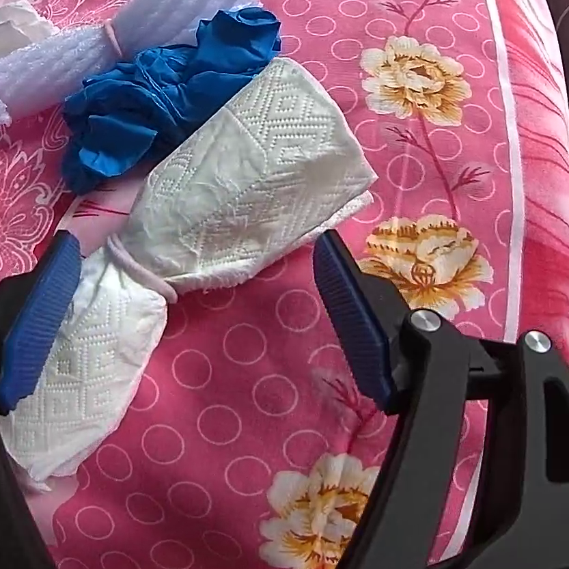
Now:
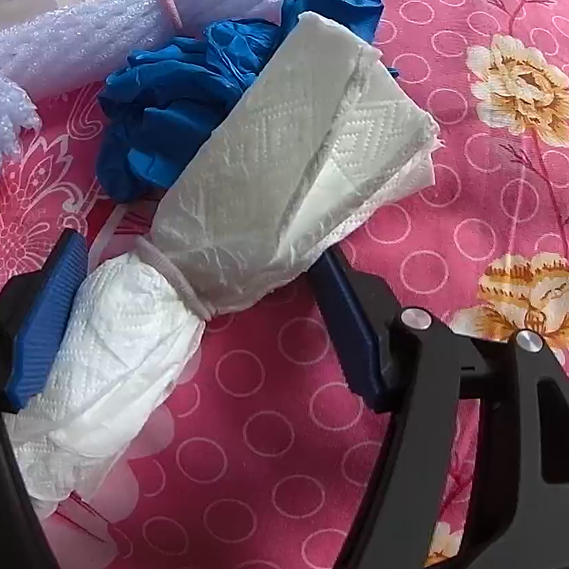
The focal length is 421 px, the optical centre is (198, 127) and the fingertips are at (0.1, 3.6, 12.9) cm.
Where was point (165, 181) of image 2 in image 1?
[109, 172]
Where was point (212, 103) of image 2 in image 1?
[141, 110]
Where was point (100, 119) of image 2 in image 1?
[66, 133]
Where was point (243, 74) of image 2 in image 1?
[162, 86]
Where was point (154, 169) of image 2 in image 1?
[98, 161]
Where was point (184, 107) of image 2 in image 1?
[119, 114]
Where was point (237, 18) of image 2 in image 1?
[164, 45]
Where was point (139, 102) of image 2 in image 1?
[87, 113]
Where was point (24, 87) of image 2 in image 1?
[7, 109]
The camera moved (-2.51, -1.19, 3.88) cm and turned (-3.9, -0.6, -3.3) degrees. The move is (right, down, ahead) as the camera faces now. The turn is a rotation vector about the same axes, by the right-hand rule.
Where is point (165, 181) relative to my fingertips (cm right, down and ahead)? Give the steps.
In image 1: (109, 172)
Lens distortion: small
Without the rotation = (109, 172) rotated by (3.9, 0.6, 3.3) degrees = (112, 138)
Shift in x = 112 - 165 = -53 px
Pixels from centre = 112 - 198 = -86 px
Depth = (focal length * move right - pixels from centre * move ahead) / shift = (421 * (-2.51) - (-86) * 3.88) / (-53) = (-1056.71 - (-333.68)) / (-53) = -723.03 / (-53) = 13.6 cm
Right of the camera = (x - centre x) * depth / focal length = (165 - 198) * 13.6 / 421 = -1.1 cm
Down from the camera = (y - centre y) * depth / focal length = (181 - 127) * 13.6 / 421 = 1.7 cm
From the fingertips = (right, down, depth) - fingertips = (-1.1, 1.7, 13.6) - (0.1, 3.6, 12.9) = (-1.2, -1.9, 0.7) cm
Between the fingers? maybe
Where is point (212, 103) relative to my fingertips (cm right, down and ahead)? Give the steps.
In image 1: (141, 110)
Lens distortion: small
Without the rotation = (141, 110) rotated by (3.9, 0.6, 3.3) degrees = (147, 78)
Shift in x = 147 - 212 = -65 px
Pixels from centre = 147 - 198 = -51 px
Depth = (focal length * move right - pixels from centre * move ahead) / shift = (421 * (-2.51) - (-51) * 3.88) / (-65) = (-1056.71 - (-197.88)) / (-65) = -858.83 / (-65) = 13.2 cm
Right of the camera = (x - centre x) * depth / focal length = (212 - 198) * 13.2 / 421 = 0.4 cm
Down from the camera = (y - centre y) * depth / focal length = (103 - 127) * 13.2 / 421 = -0.8 cm
From the fingertips = (right, down, depth) - fingertips = (0.4, -0.8, 13.2) - (0.1, 3.6, 12.9) = (0.3, -4.4, 0.3) cm
Between the fingers? no
